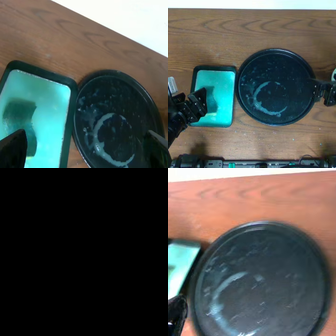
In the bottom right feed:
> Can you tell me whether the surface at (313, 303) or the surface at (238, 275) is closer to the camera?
the surface at (313, 303)
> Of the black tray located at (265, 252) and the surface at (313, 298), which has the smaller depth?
the surface at (313, 298)
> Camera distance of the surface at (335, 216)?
about 388mm
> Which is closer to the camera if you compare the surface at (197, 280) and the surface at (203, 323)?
the surface at (203, 323)
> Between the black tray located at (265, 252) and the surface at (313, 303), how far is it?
about 170mm
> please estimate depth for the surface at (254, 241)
about 434mm
